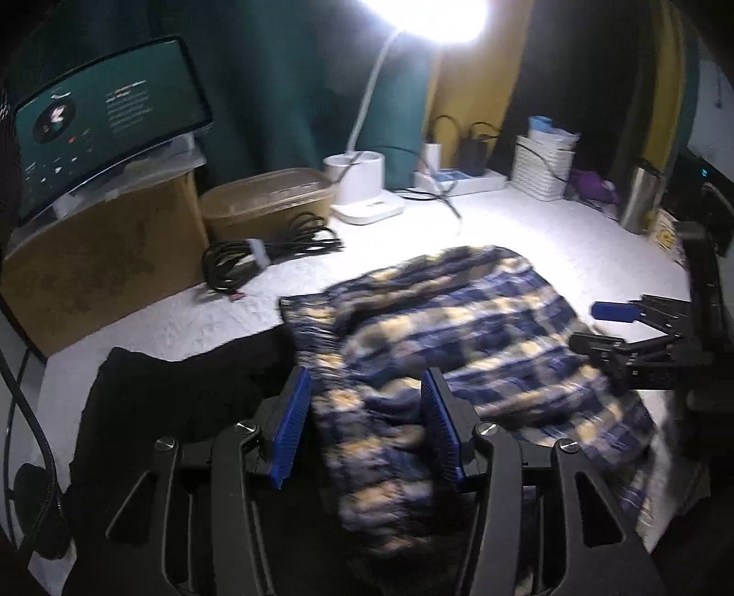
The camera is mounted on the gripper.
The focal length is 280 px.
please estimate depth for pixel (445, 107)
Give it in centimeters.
Roughly 38.2 cm.
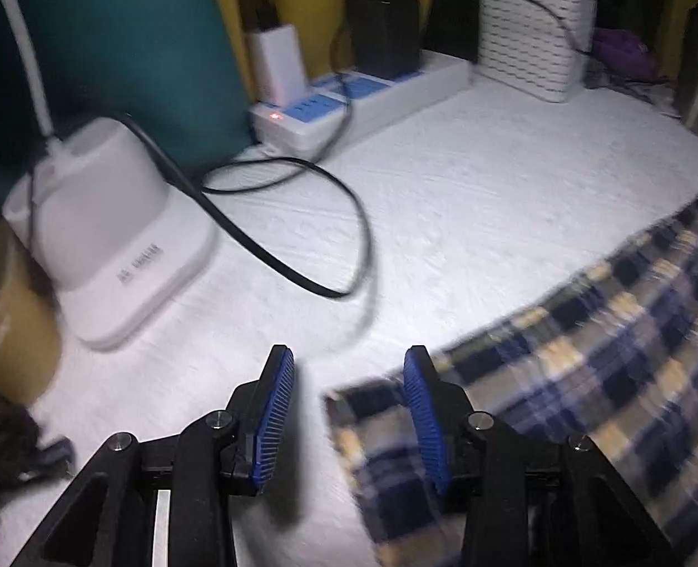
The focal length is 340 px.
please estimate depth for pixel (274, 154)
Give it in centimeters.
Roughly 21.8 cm.
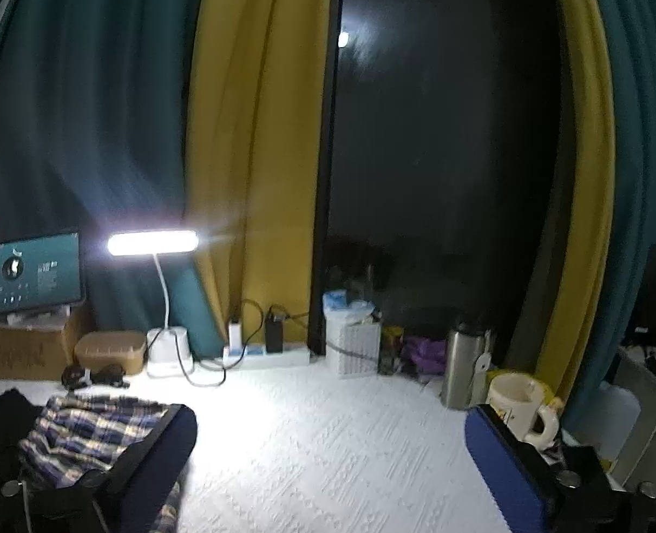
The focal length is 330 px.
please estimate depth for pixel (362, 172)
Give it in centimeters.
Roughly 72.9 cm.
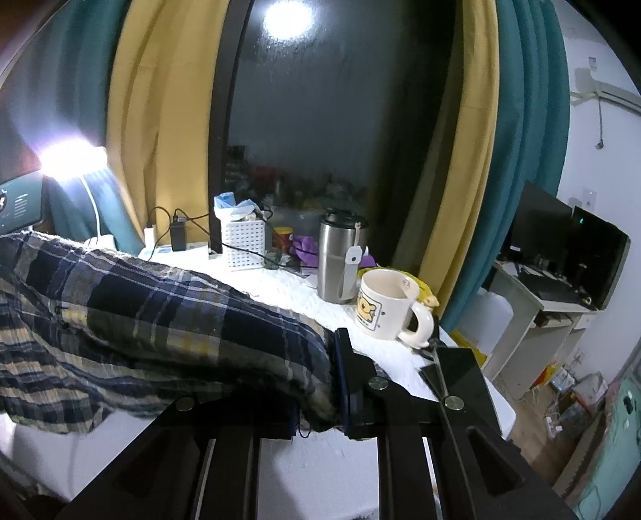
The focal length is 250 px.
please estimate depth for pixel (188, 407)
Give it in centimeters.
Roughly 6.1 cm.
